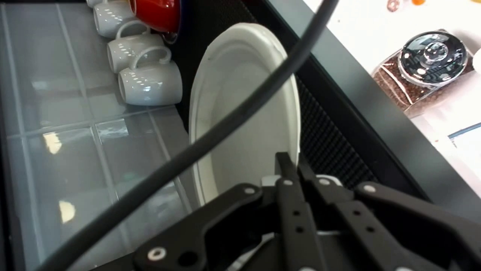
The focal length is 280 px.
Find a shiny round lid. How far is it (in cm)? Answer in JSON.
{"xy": [433, 57], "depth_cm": 60.0}
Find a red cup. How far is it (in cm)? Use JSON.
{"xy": [158, 12], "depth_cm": 40.1}
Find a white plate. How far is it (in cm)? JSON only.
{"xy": [244, 55], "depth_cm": 21.1}
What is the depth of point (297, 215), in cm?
9.5
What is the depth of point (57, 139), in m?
0.474
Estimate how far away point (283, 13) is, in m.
0.254
